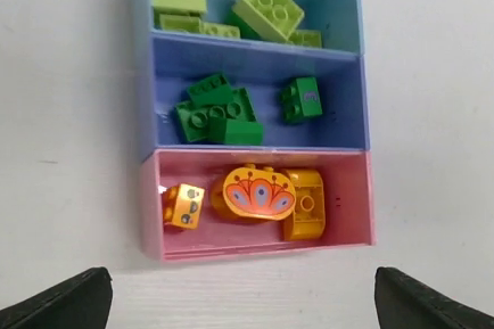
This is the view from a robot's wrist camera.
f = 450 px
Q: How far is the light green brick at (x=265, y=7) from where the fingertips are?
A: From the end effector fingertips to the light green brick at (x=265, y=7) it is 0.274 m.
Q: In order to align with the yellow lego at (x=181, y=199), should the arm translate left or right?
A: Aligning the TCP with the yellow lego at (x=181, y=199) requires a shift to the left.
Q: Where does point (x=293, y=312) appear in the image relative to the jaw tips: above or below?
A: Point (x=293, y=312) appears below the jaw tips in the image.
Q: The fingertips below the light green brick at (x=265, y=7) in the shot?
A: Yes.
